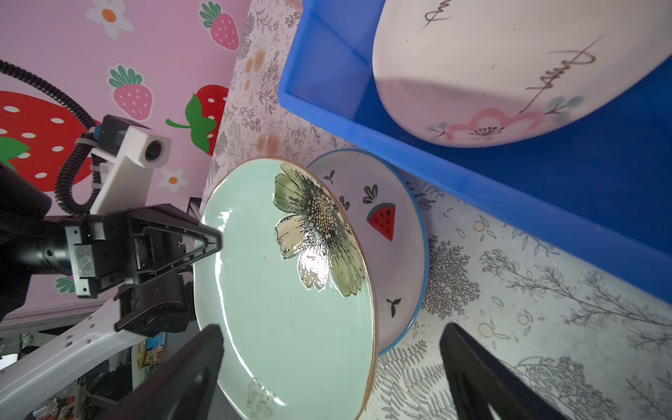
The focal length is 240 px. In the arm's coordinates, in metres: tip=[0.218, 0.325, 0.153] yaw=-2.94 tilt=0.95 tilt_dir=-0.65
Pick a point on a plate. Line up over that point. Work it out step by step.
Plate: pixel (360, 180)
Where the gripper would land: (374, 321)
Error right in the image ≈ -0.071 m
Error up in the image ≈ 0.105 m
Image right, in the arm's axes = (cos(yaw), sin(yaw)) = (cos(-2.94), sin(-2.94)) = (-0.980, -0.200)
Image up, in the arm's axes = (-sin(yaw), cos(yaw)) = (0.200, -0.980)
Move = error right × image right + error up × image up = -0.071 × (-0.980, -0.200) + 0.105 × (0.200, -0.980) = (0.091, -0.089) m
Goal = tip + move = (0.218, 0.325) + (0.091, -0.089) = (0.309, 0.236) m
Length of the move = √(0.091² + (-0.089)²) = 0.127 m
Lined up before the move (within 0.02 m)? 0.127 ≥ 0.02, so no
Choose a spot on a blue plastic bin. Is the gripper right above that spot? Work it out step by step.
Blue plastic bin: pixel (579, 184)
Where the gripper would land: (374, 321)
Error right in the image ≈ 0.090 m
Error up in the image ≈ 0.070 m
Image right, in the arm's axes = (cos(yaw), sin(yaw)) = (cos(-2.94), sin(-2.94)) = (-0.980, -0.200)
Image up, in the arm's axes = (-sin(yaw), cos(yaw)) = (0.200, -0.980)
Move = error right × image right + error up × image up = 0.090 × (-0.980, -0.200) + 0.070 × (0.200, -0.980) = (-0.074, -0.087) m
Goal = tip + move = (0.218, 0.325) + (-0.074, -0.087) = (0.144, 0.238) m
Length of the move = √((-0.074)² + (-0.087)²) = 0.114 m
Lined up (within 0.02 m)? 0.114 ≥ 0.02, so no
